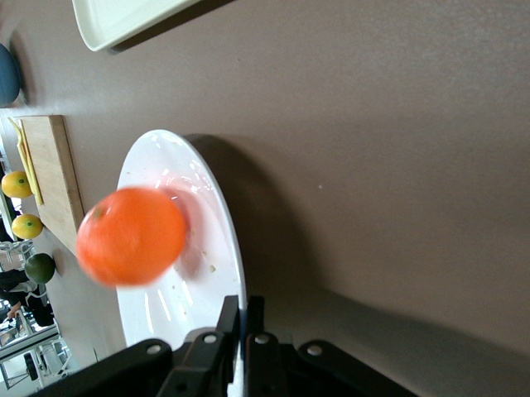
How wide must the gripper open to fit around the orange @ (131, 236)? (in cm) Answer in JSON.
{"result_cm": 7.3}
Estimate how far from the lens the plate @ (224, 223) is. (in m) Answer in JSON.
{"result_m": 0.153}
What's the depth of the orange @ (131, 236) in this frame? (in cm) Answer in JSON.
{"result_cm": 19.9}
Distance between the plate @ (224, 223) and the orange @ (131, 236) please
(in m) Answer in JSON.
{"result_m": 0.080}
